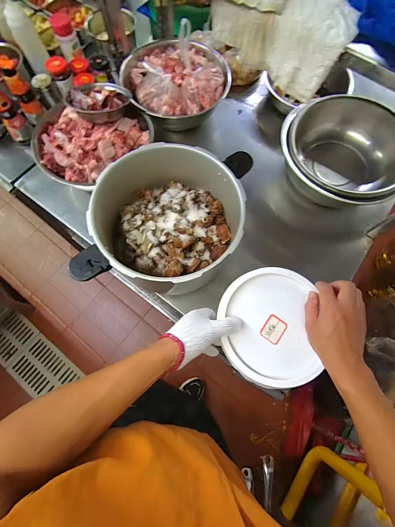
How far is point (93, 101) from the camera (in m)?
0.703
